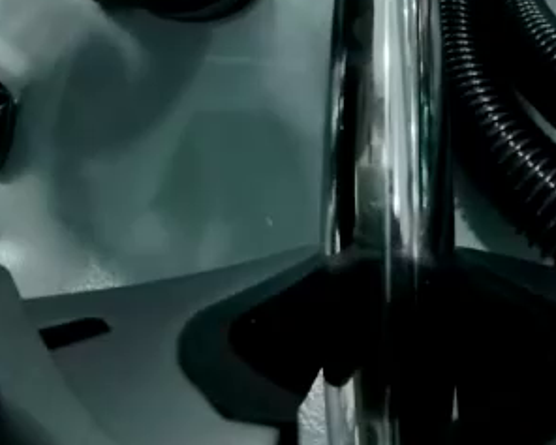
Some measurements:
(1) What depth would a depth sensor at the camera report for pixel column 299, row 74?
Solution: Seen from the camera, pixel column 299, row 74 lies at a depth of 16.9 cm.
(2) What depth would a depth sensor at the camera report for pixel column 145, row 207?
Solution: Seen from the camera, pixel column 145, row 207 lies at a depth of 20.4 cm.
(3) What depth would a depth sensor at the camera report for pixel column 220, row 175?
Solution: Seen from the camera, pixel column 220, row 175 lies at a depth of 18.3 cm.
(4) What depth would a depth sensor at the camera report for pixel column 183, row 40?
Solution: Seen from the camera, pixel column 183, row 40 lies at a depth of 21.6 cm.
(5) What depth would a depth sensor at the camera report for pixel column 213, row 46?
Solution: Seen from the camera, pixel column 213, row 46 lies at a depth of 20.2 cm.
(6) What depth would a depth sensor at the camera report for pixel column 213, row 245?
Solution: Seen from the camera, pixel column 213, row 245 lies at a depth of 18.0 cm.
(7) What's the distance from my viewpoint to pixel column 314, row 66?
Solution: Along the camera's viewing axis, pixel column 314, row 66 is 16.6 cm out.
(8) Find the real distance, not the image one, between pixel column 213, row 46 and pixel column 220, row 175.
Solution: The vector from pixel column 213, row 46 to pixel column 220, row 175 has a length of 10.6 cm.
